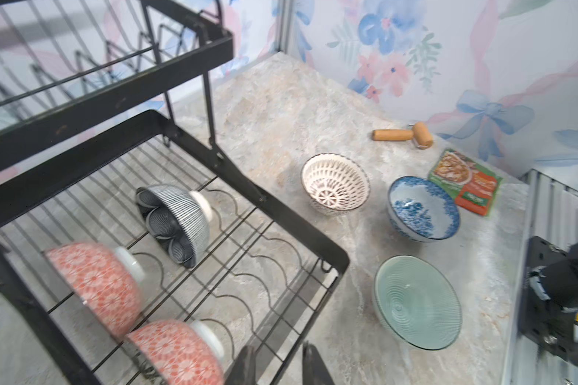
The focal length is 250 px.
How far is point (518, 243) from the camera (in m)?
0.46
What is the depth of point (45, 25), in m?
0.34
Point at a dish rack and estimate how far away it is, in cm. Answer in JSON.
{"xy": [259, 287], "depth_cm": 35.1}
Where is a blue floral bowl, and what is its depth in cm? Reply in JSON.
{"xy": [424, 215], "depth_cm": 44.3}
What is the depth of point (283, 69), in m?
0.68
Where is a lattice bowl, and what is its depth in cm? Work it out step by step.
Location: (335, 181)
Opposite edges: (322, 153), (349, 211)
Span in pixels = sqrt((349 - 322)**2 + (211 - 153)**2) = 64 px
Actual span ~ 10.5 cm
Distance = focal length * actual span / span in pixels = 250 * 10.5 / 64 = 41.0 cm
